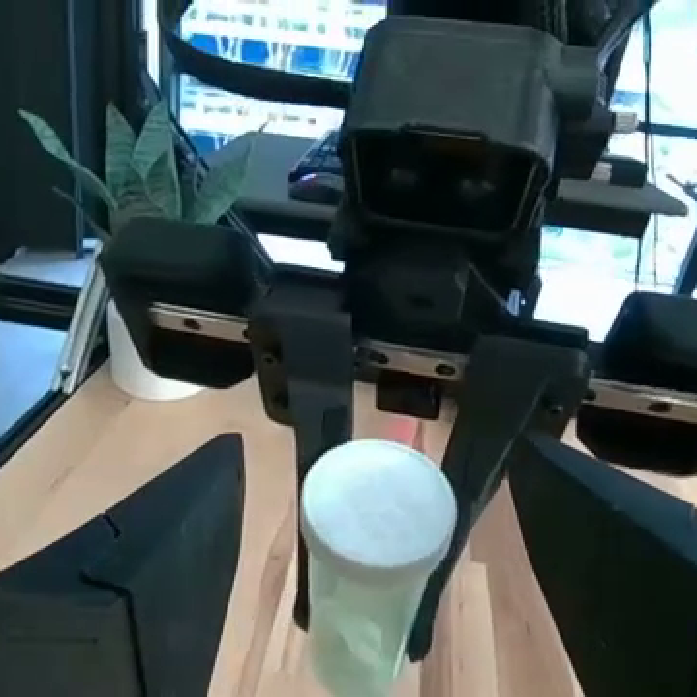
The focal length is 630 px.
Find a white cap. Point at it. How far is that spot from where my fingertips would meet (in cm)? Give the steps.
Where the fingertips would meet: pixel (389, 455), depth ~ 10.9 cm
White cap: pixel (378, 492), depth ~ 10.6 cm
Ahead = object depth - fingertip depth = 10.6 - 10.9 = -0.3 cm
Right of the fingertips ~ -0.2 cm
Down from the fingertips ~ 0.6 cm
Total distance = sqrt(ahead**2 + right**2 + down**2) = sqrt((-0.3)**2 + (-0.2)**2 + 0.6**2) = 0.7 cm
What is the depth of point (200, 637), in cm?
8.0
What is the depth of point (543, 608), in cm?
39.9
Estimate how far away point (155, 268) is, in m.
0.191
